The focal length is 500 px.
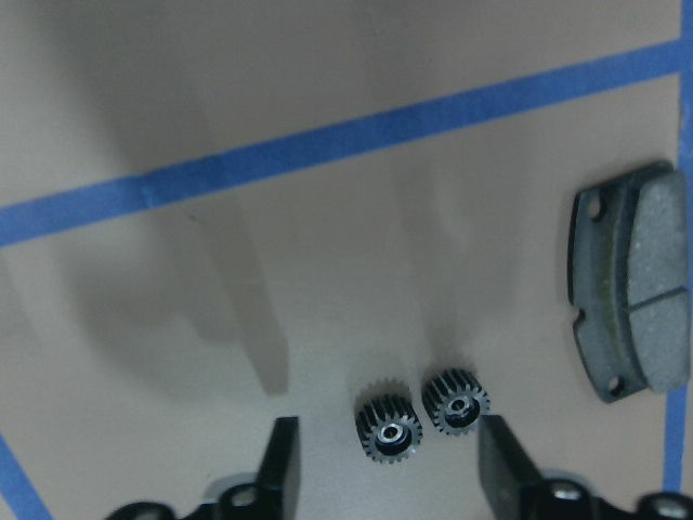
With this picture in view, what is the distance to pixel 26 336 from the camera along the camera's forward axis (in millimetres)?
143

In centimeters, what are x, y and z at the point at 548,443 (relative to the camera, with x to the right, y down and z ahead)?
(8.0, 7.3, 20.2)

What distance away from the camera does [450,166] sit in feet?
0.502

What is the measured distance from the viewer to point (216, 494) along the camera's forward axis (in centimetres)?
17.6

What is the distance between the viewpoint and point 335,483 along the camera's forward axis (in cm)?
18.6

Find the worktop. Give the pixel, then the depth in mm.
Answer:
[324, 271], 156 mm

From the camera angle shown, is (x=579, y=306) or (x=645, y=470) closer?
(x=579, y=306)

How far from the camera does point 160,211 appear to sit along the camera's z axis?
13.9 cm

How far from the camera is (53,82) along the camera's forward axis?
12.3 centimetres

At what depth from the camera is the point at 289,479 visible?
5.03 inches

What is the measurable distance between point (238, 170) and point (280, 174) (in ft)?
0.039

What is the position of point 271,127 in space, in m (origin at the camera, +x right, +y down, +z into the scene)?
(-0.021, -0.037, 0.138)

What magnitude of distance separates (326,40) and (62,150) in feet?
0.243

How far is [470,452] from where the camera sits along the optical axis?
0.640 feet

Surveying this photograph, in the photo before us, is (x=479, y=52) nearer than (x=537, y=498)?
No

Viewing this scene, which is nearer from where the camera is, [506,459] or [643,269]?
[506,459]

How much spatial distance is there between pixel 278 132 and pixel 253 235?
3.0 centimetres

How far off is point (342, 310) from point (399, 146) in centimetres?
5.4
